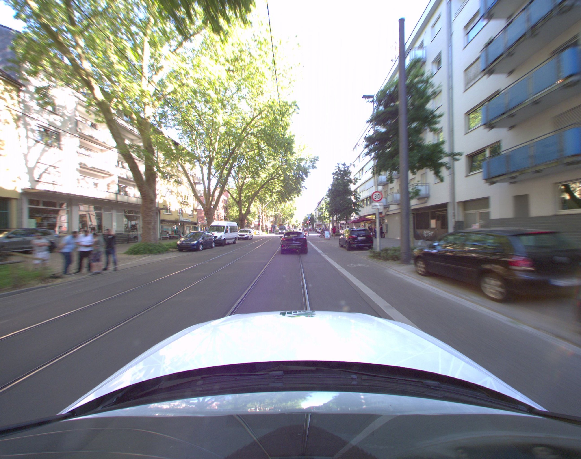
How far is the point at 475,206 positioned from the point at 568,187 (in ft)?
13.3

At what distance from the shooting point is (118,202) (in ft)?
76.7

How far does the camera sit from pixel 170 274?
777 centimetres

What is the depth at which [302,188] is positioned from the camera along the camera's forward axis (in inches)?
1593

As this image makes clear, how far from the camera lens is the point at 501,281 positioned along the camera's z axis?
429 cm

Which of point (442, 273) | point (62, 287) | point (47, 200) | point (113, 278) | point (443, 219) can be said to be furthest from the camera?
point (47, 200)

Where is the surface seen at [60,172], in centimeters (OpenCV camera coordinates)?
(-2092, -495, 1943)

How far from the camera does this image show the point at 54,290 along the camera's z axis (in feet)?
20.3

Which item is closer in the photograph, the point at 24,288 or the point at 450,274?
the point at 450,274

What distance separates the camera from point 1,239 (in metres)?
13.2

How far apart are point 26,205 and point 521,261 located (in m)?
28.3

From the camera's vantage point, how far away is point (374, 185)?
27204mm

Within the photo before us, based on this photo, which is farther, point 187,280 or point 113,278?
point 113,278

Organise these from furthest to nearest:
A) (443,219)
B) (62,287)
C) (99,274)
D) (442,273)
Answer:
(443,219)
(99,274)
(62,287)
(442,273)

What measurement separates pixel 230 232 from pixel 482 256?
22177 mm

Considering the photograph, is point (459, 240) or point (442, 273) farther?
point (442, 273)

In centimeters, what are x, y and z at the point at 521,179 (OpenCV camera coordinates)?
(1098, -235, 1052)

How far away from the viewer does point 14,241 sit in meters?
13.6

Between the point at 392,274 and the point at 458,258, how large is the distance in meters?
2.19

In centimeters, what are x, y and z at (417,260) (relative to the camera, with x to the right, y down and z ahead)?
(403, 104, 716)

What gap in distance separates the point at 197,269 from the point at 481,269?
29.6 feet

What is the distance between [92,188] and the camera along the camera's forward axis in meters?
23.6

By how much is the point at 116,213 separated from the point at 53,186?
657 centimetres
